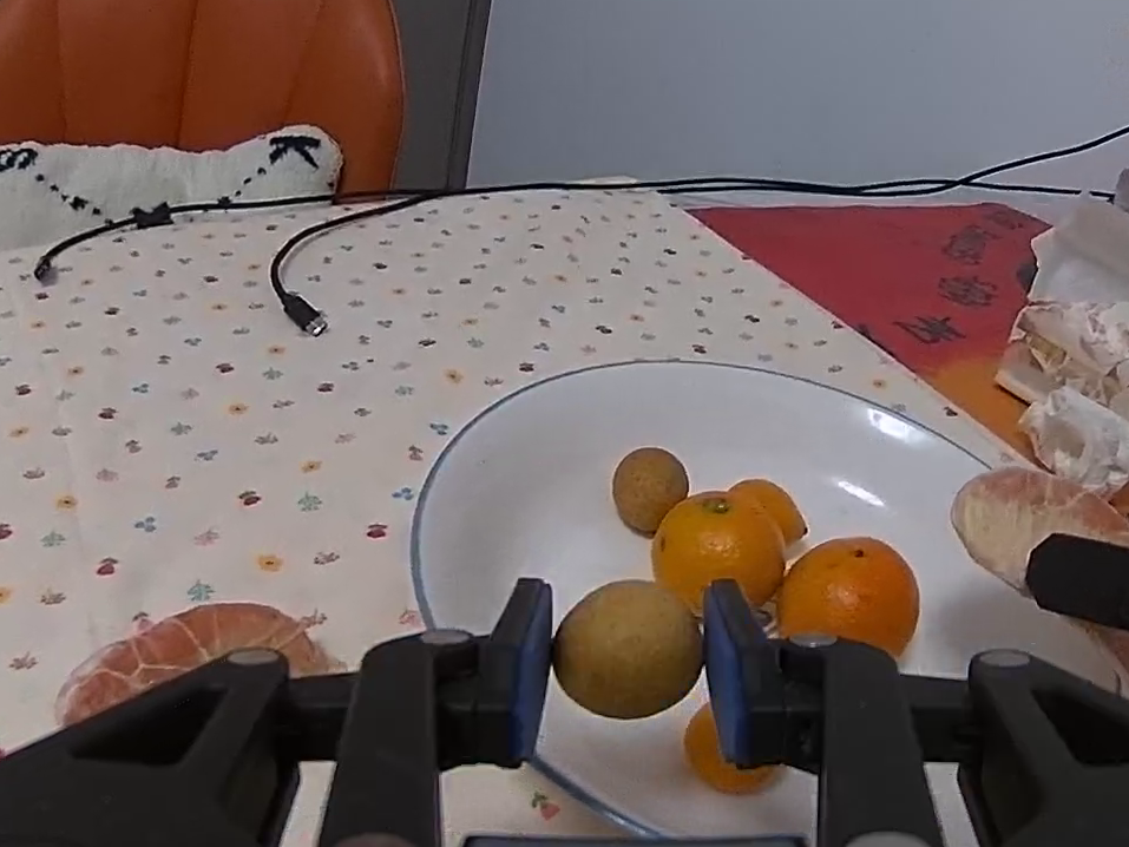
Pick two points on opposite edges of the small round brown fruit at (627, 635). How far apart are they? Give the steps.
True span: about 2.5 cm
Edge pixels: (627, 580), (627, 720)
Apparent span = 720 - 580 = 140 px
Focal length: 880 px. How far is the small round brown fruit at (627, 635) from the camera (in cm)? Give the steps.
Distance = focal length * true span / apparent span = 880 * 2.5 / 140 = 15.7 cm
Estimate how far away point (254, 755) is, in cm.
7.7
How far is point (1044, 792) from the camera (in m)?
0.07
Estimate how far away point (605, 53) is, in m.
1.42
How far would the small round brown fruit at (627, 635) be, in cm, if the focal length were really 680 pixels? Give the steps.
Distance = focal length * true span / apparent span = 680 * 2.5 / 140 = 12.1 cm
